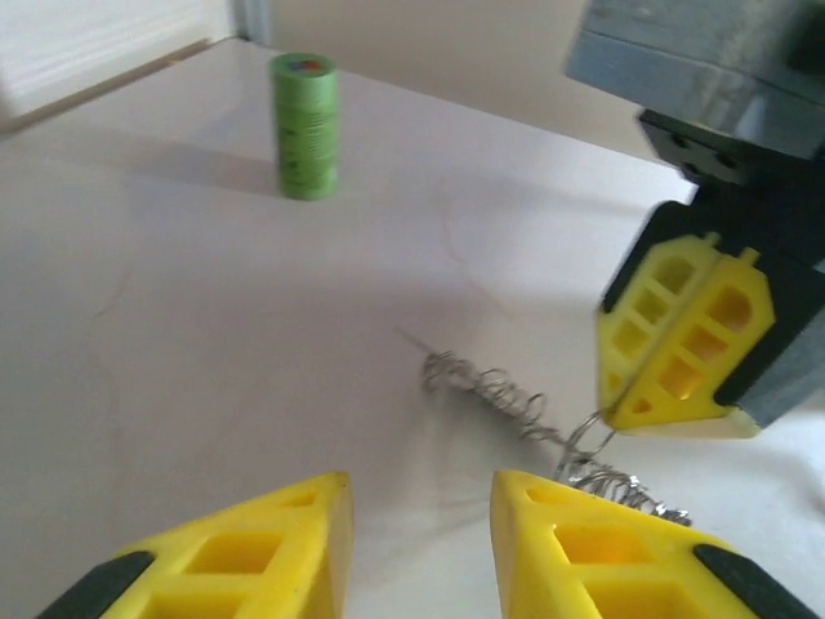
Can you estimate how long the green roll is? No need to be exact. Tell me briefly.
I'd put the green roll at 11 cm.
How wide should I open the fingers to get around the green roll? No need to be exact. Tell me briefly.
Roughly 5 cm.
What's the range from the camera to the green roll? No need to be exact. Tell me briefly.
37 cm, roughly.
